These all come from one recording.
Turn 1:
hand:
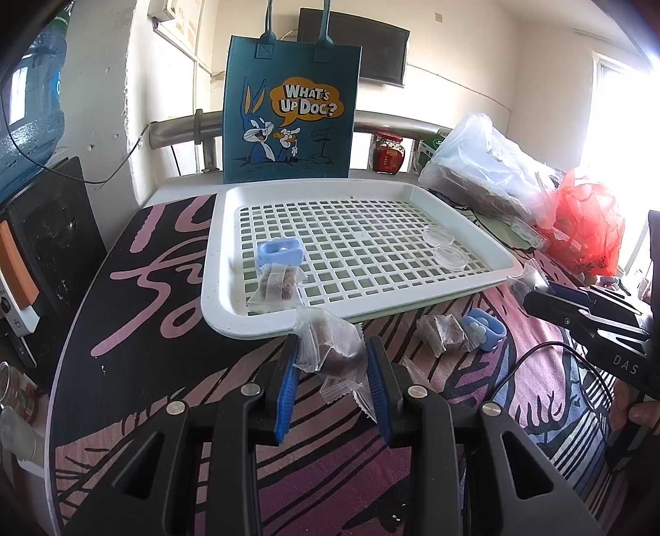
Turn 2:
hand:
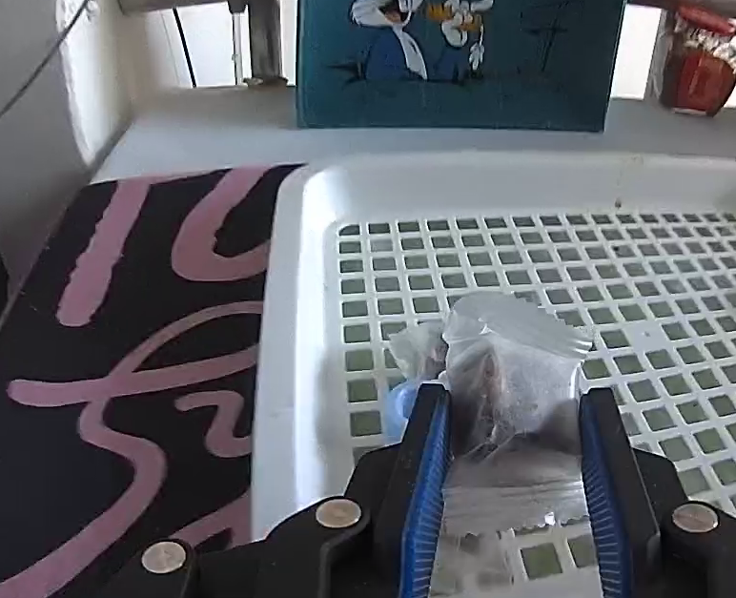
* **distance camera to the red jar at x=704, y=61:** 45.0 cm
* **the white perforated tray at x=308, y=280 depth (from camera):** 24.7 cm
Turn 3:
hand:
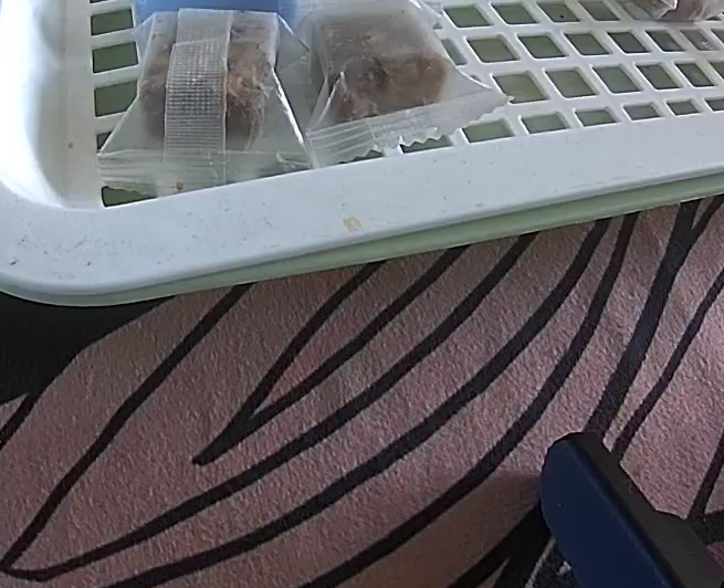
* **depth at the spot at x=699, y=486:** 12.2 cm
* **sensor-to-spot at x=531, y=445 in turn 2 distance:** 12.1 cm
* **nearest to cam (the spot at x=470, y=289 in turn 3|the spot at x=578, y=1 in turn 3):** the spot at x=470, y=289 in turn 3
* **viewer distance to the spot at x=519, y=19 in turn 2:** 40.5 cm
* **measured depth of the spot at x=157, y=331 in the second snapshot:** 26.3 cm
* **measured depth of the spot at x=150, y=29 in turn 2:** 53.1 cm
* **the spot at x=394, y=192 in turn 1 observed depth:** 38.9 cm
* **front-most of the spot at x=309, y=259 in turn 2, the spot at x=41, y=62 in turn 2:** the spot at x=309, y=259 in turn 2
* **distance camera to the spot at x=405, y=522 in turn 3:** 11.3 cm
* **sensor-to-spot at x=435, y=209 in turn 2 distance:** 31.7 cm
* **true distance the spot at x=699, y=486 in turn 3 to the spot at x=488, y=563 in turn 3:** 4.8 cm
